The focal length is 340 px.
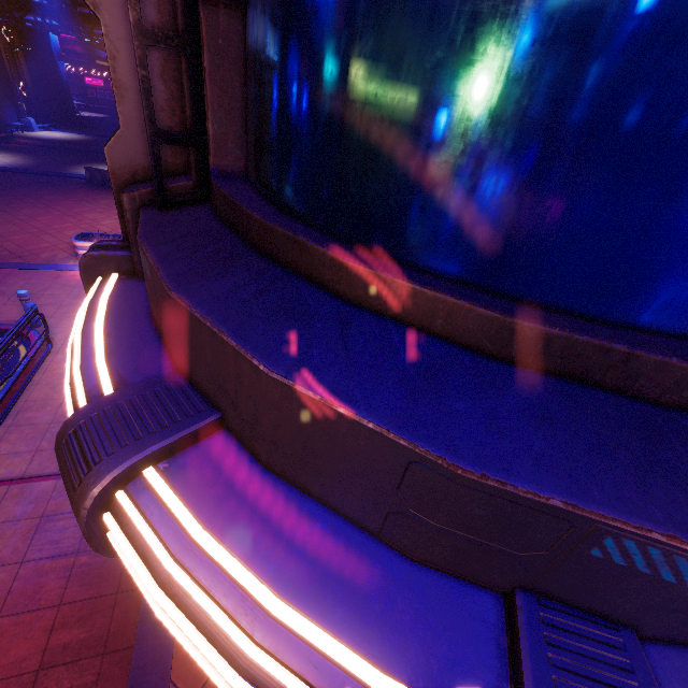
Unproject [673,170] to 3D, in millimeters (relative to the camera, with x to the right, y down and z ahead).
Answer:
(1112, -586, 1161)

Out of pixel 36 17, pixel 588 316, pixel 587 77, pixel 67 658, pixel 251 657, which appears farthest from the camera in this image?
pixel 36 17

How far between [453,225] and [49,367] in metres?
10.4

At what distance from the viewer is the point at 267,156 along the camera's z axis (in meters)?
2.16

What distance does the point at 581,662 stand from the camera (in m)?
1.24

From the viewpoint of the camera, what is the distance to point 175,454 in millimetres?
1791

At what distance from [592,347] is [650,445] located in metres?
0.40

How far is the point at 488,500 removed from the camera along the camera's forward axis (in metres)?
1.20

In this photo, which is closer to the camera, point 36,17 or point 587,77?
point 587,77

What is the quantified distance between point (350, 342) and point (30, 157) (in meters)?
33.6

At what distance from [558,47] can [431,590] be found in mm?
2054

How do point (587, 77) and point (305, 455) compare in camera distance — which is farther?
point (305, 455)

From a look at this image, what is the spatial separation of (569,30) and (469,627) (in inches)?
84.4

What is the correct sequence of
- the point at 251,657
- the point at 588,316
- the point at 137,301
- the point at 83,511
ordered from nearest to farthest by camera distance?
the point at 251,657 < the point at 588,316 < the point at 83,511 < the point at 137,301

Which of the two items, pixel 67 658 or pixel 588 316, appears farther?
pixel 67 658

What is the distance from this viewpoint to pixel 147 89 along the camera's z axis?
7.54 feet

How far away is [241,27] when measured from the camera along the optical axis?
2.18 m

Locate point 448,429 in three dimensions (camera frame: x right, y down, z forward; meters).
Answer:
(0.39, 0.31, 1.27)

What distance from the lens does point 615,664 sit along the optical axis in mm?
1254

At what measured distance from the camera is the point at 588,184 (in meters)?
1.24

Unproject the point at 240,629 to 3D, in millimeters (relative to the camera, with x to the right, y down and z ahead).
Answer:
(-388, 1066, 1285)

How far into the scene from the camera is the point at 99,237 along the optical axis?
12.9 metres

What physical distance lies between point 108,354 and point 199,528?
1464 millimetres
